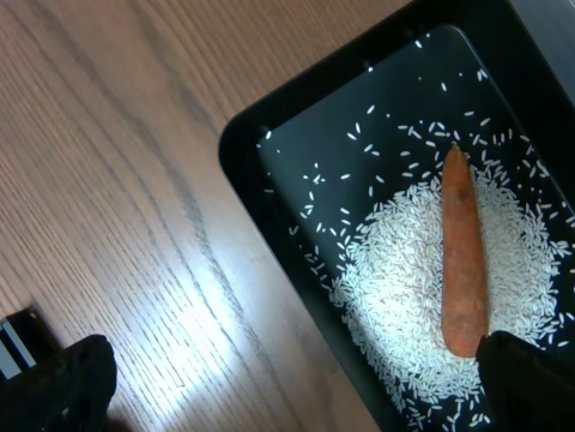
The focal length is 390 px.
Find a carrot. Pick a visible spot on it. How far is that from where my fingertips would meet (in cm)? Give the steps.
Where the fingertips would meet: pixel (290, 354), depth ≈ 9.5 cm
Carrot: pixel (465, 281), depth ≈ 23.2 cm
Ahead = object depth − fingertip depth = 23.2 − 9.5 = 13.7 cm
Right of the fingertips ≈ 10.4 cm
Down from the fingertips ≈ 0.5 cm
Distance = √(ahead² + right² + down²) = √(13.7² + 10.4² + 0.5²) = 17.2 cm
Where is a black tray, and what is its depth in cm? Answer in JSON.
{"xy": [521, 100], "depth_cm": 24.0}
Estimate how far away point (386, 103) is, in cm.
25.5
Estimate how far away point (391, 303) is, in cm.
25.9
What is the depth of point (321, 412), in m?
0.273
